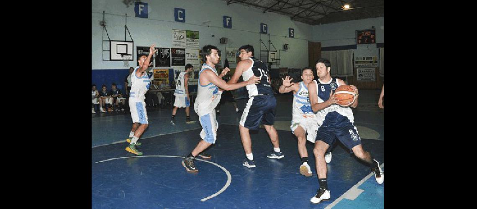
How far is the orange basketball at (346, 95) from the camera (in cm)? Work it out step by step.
Edge pixels: (333, 95), (356, 95)
Actual size: about 26.6 cm
Apparent size = 356 - 333 = 23 px
Focal length: about 360 px
Depth = focal length * actual size / apparent size = 360 * 26.6 / 23 = 416.3 cm
